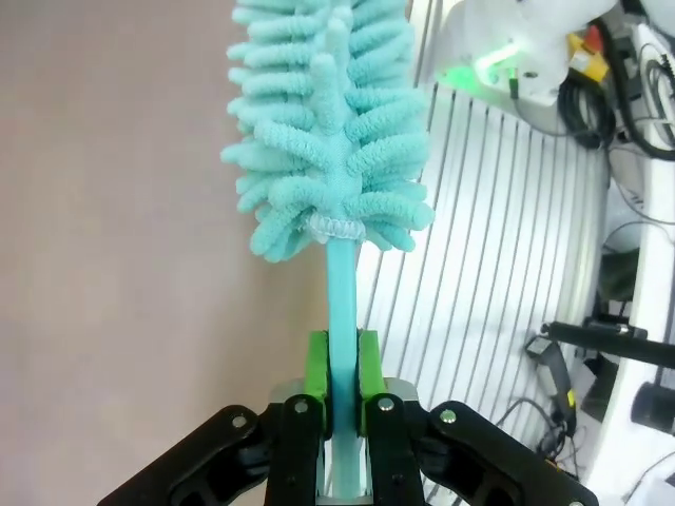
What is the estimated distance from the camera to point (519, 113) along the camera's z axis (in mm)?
520

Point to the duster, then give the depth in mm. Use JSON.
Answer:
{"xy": [326, 127], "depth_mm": 121}

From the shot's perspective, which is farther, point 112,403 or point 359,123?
point 112,403

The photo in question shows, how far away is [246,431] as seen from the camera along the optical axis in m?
0.097

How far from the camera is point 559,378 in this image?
20.79 inches

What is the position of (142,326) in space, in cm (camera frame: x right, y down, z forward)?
(-15.1, 5.2, 26.9)

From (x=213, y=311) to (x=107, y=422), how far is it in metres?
0.138

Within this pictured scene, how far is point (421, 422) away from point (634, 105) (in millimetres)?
749

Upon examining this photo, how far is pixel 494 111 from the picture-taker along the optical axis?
0.514 metres

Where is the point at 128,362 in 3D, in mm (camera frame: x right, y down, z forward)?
(-166, 82, 266)

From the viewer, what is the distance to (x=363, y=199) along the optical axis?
0.127m

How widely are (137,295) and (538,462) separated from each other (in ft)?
0.919

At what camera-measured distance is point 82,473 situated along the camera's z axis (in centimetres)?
24.9

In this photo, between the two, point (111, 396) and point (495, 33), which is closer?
point (111, 396)

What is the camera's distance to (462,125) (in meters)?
0.502

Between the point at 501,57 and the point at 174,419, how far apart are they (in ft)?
1.839

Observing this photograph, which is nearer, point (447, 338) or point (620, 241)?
point (447, 338)

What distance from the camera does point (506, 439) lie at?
91 millimetres
